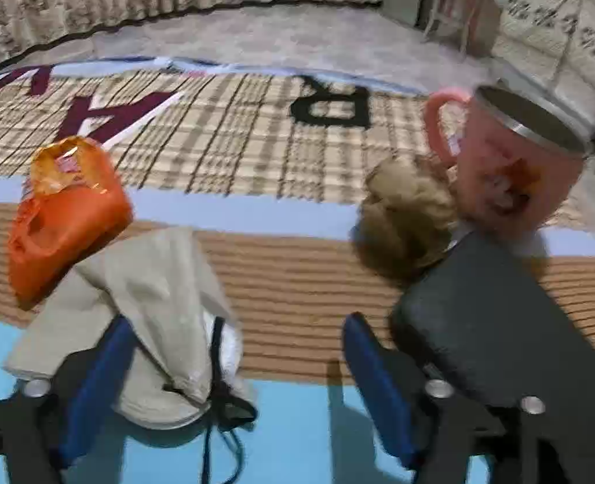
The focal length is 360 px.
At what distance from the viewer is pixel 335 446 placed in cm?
11.4

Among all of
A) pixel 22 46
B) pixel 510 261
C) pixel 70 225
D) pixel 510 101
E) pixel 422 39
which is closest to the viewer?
pixel 70 225

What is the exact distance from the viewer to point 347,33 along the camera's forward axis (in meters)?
1.816

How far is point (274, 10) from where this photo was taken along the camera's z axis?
2007 millimetres

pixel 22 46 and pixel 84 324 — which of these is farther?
pixel 22 46

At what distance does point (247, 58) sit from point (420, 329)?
1556 millimetres

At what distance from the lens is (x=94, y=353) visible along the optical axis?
0.079 m

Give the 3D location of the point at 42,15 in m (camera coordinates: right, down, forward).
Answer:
(-1.373, -1.273, 1.309)

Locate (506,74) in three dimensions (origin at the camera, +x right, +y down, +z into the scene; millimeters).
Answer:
(1226, -897, 1609)

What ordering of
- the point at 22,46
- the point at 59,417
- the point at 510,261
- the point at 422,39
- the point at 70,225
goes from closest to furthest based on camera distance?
the point at 59,417 < the point at 70,225 < the point at 510,261 < the point at 22,46 < the point at 422,39

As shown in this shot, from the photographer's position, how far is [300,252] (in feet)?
0.550

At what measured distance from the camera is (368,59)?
5.145 feet

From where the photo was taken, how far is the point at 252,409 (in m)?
0.109

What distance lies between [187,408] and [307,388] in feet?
0.154

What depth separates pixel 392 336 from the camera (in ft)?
0.477

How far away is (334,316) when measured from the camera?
0.149 metres

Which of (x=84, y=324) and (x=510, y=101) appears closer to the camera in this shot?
(x=84, y=324)

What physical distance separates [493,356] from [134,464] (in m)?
0.141

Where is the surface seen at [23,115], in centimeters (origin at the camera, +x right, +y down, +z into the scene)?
(-22.4, -10.5, 21.8)

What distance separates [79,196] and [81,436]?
12.3 cm

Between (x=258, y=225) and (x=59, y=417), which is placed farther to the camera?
(x=258, y=225)

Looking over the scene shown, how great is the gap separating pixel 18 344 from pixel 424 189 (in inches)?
6.80
